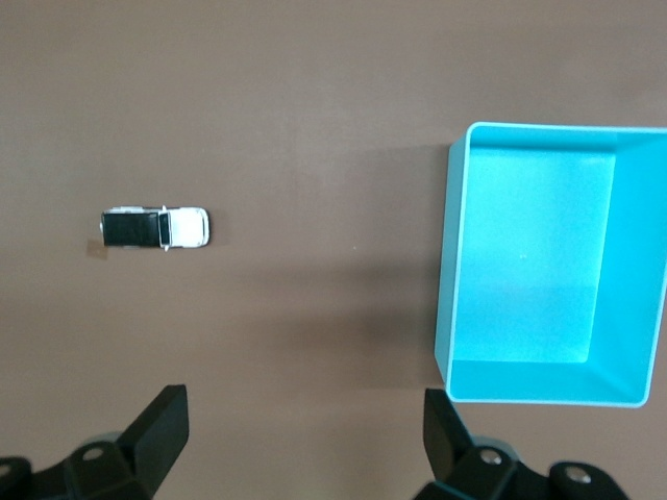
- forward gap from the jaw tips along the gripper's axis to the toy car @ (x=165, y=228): 36 cm
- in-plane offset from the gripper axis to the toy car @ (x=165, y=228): Left: 20 cm, up: 5 cm
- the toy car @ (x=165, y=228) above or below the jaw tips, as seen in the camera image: Above
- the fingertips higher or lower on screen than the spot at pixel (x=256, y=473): Higher
